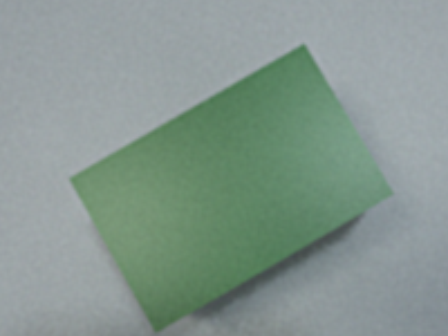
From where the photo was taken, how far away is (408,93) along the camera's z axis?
0.22 metres

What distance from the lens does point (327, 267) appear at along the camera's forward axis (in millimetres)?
221

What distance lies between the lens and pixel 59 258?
22.6 cm

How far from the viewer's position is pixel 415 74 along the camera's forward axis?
0.735 ft
